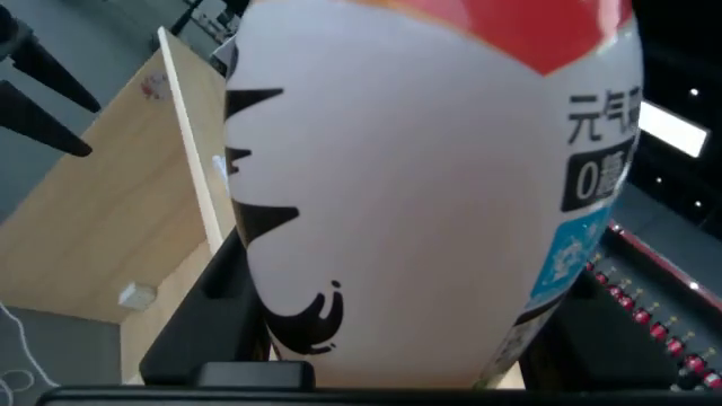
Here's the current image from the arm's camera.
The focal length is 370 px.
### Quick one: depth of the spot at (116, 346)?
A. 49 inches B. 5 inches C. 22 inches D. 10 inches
A. 49 inches

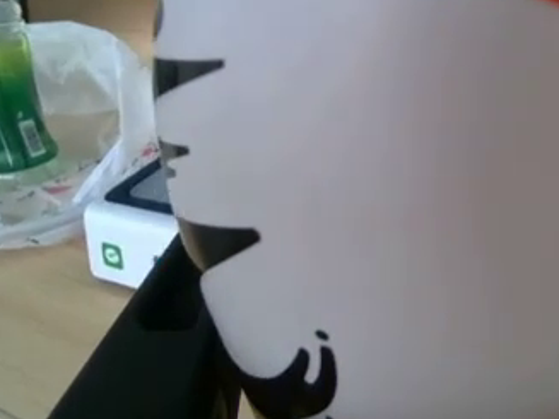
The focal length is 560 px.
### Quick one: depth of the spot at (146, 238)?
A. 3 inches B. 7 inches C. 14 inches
C. 14 inches

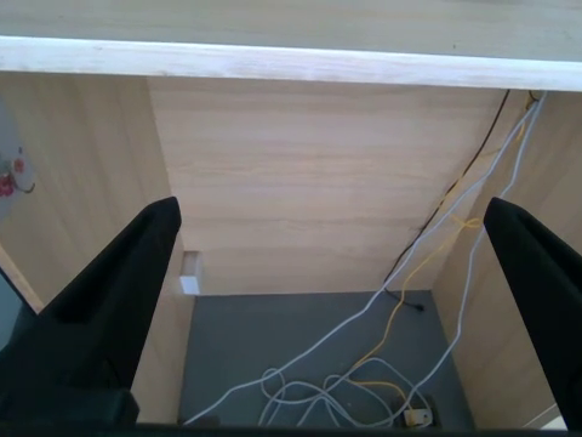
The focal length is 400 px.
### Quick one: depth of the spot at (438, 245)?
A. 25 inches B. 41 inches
B. 41 inches

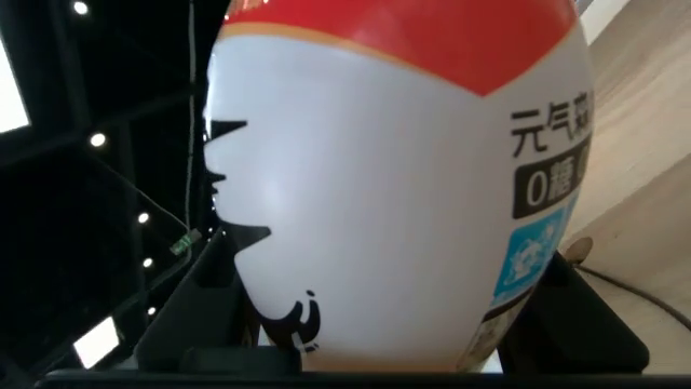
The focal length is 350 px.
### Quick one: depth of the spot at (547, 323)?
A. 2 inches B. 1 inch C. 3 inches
C. 3 inches

